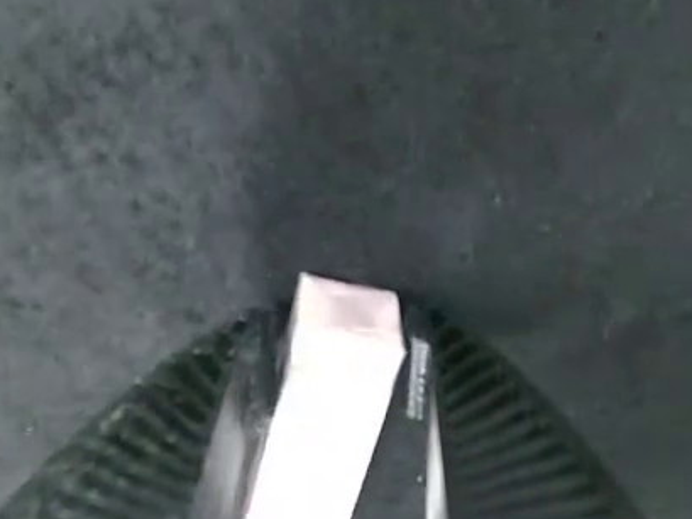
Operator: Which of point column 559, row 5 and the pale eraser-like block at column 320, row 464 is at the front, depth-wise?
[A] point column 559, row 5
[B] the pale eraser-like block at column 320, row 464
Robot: A
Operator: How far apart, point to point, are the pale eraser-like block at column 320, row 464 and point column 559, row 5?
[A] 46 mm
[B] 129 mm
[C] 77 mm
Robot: C
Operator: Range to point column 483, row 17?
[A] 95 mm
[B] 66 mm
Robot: A
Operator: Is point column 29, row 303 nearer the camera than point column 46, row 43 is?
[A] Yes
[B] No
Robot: B
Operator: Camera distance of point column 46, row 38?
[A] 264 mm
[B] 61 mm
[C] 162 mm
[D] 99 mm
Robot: D
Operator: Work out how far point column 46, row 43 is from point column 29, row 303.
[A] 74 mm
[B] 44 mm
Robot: B
